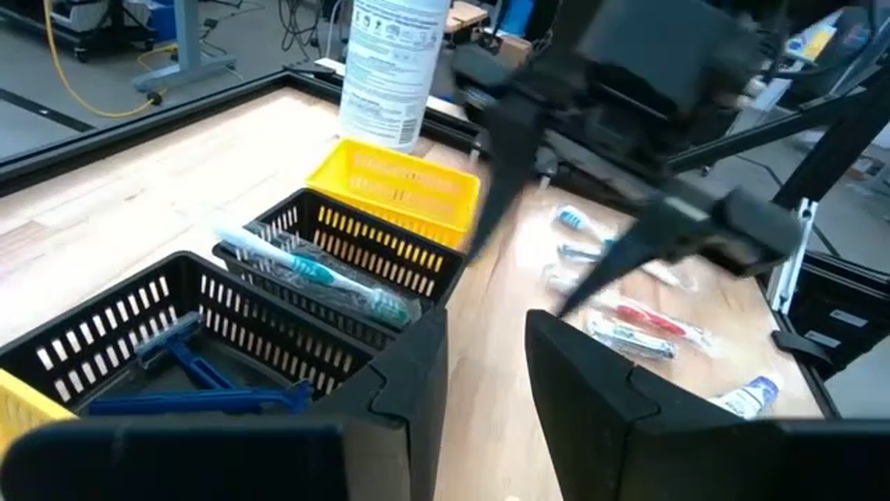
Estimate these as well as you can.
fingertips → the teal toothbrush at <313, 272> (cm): 23.8
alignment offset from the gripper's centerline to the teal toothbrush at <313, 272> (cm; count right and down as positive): (-10.7, 6.6)
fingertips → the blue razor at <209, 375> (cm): 23.8
